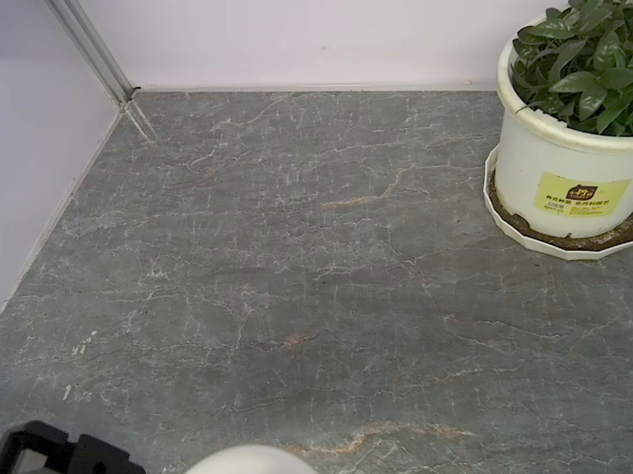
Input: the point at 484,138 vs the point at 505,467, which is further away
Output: the point at 484,138
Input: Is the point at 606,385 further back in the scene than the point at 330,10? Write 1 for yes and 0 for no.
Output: 0
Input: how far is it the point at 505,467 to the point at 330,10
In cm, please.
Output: 53.5 centimetres
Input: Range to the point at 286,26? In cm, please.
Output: 61.0 centimetres
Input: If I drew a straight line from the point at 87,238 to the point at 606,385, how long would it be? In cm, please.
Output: 62.6 centimetres
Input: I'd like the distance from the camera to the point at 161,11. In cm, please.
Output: 64.0 centimetres
